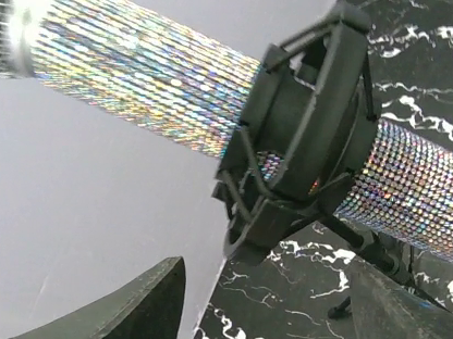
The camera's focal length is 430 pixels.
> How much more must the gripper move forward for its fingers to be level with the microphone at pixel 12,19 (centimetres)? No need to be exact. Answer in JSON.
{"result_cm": 5}
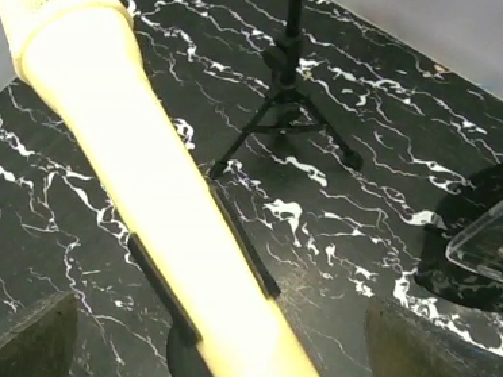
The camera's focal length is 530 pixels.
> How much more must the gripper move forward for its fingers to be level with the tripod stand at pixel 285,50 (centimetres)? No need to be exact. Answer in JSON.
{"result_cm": 32}
